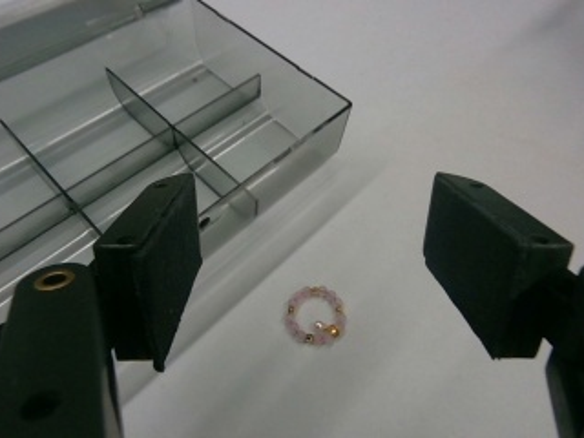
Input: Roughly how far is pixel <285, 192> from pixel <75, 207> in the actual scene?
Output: 3.9 inches
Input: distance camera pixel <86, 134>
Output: 8.6 inches
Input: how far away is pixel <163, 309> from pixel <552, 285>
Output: 3.0 inches
